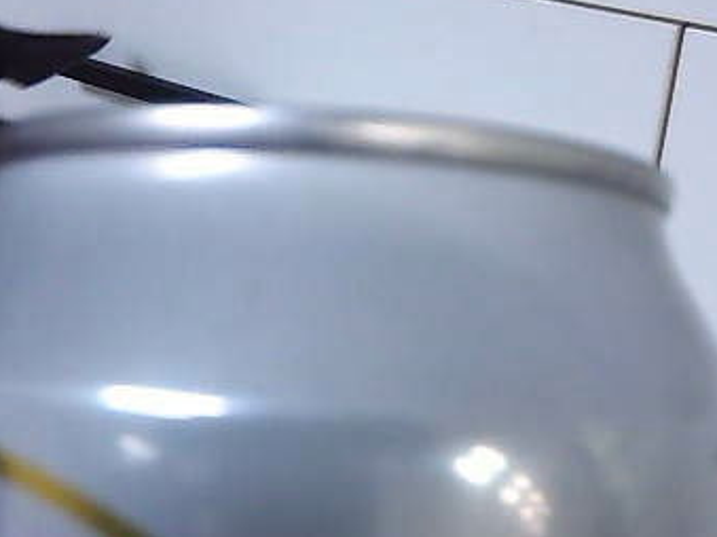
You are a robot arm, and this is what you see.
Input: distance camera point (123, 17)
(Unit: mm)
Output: About 588 millimeters.
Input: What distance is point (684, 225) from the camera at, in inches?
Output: About 17.3 inches.
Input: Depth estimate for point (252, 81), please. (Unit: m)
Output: About 0.554 meters.
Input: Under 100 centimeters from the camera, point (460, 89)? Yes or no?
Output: Yes.
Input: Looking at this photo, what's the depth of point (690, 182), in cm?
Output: About 42.9 centimeters.
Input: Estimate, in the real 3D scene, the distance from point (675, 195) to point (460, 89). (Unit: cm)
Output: About 11.6 centimeters.
